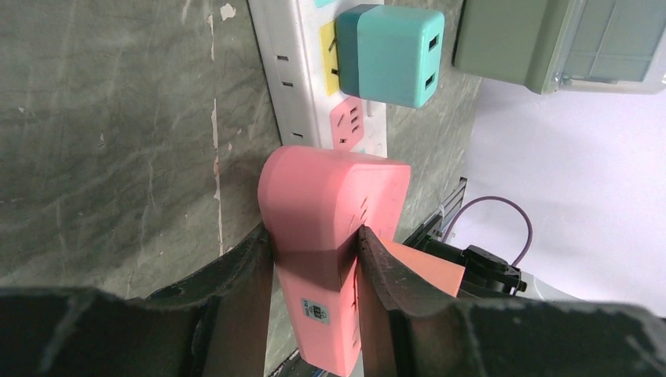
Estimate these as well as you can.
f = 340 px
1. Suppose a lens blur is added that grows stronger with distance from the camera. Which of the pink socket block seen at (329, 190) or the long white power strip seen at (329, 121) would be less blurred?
the pink socket block
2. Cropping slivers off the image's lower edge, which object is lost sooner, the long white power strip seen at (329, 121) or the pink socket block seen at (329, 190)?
the pink socket block
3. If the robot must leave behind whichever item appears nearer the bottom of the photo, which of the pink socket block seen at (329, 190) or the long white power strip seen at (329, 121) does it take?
the long white power strip
